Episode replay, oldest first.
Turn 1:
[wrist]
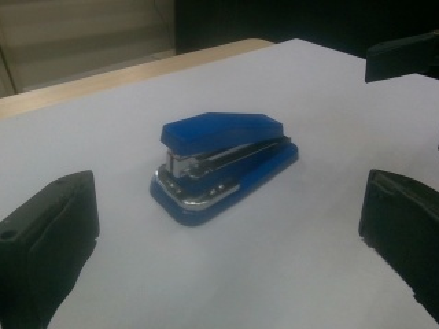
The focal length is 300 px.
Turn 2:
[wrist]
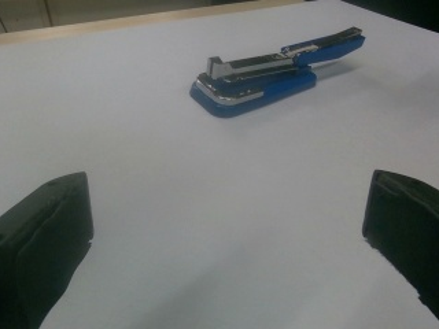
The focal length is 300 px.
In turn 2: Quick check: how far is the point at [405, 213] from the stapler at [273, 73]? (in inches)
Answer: The distance is about 9.2 in.
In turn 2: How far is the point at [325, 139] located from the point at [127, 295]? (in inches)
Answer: They're about 7.7 in apart.
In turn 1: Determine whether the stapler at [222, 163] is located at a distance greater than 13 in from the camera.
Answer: no
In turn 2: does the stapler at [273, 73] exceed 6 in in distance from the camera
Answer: yes
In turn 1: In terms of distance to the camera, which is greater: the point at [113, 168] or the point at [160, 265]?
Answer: The more distant is the point at [113, 168].
